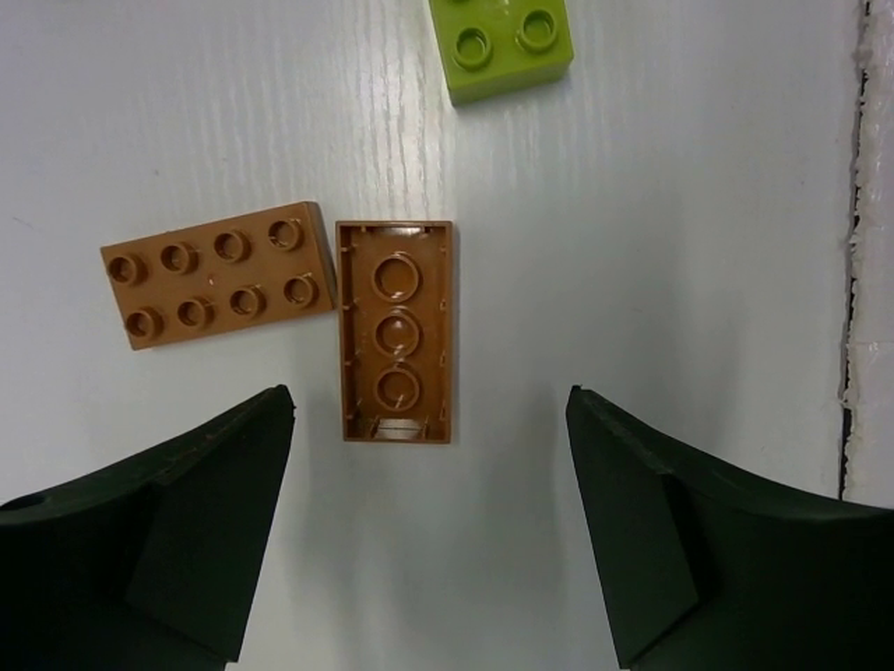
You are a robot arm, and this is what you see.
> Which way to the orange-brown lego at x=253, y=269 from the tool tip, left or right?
left
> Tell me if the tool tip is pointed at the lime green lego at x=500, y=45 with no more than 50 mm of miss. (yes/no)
no
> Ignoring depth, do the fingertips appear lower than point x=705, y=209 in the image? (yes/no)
yes
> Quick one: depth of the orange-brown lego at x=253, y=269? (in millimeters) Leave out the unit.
155
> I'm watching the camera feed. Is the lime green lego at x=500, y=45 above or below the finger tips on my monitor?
above
